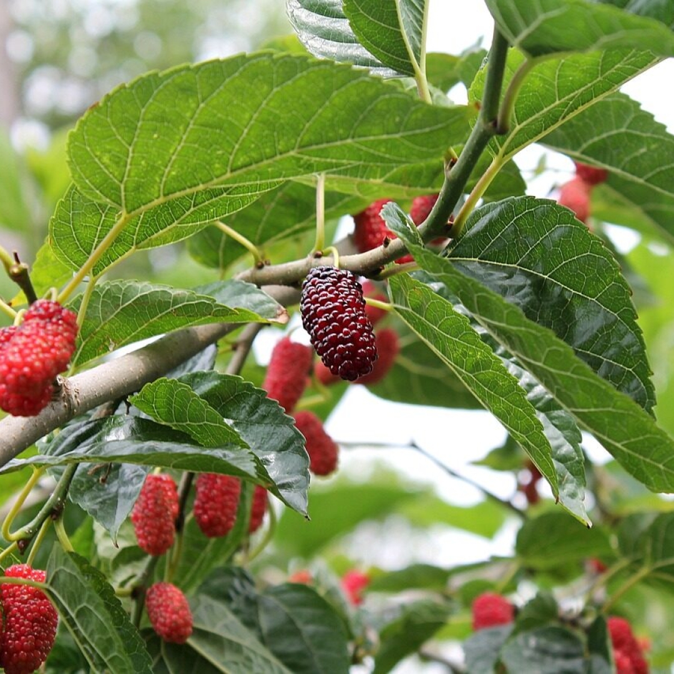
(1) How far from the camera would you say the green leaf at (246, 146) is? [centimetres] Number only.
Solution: 28.0
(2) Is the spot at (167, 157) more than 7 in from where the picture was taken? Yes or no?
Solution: Yes.
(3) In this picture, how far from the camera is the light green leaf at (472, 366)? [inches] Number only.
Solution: 11.7
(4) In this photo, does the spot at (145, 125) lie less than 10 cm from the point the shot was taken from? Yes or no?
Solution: No.
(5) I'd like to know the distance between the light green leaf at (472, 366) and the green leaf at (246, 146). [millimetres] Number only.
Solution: 70
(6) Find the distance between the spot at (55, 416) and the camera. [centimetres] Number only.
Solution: 29.5
